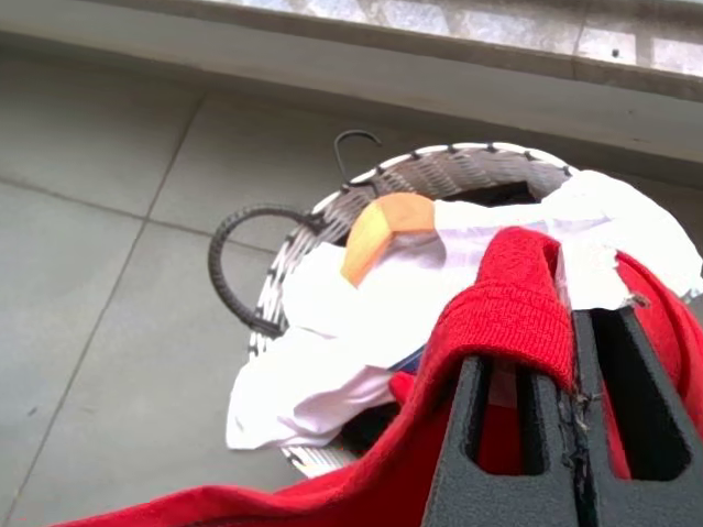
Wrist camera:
* **camera range to point (376, 141):** 113.8cm
* **point (629, 135) or point (327, 398) farther away:** point (629, 135)
* **range to point (647, 202):** 58.6cm
* **point (434, 84) camera range:** 96.1cm
* **depth reading for point (111, 480):** 112.6cm
* **point (26, 394) depth (from camera):** 123.7cm
* **Euclidean distance point (434, 84) to point (111, 480):** 74.3cm
* **range point (327, 398) to point (629, 135):** 51.7cm
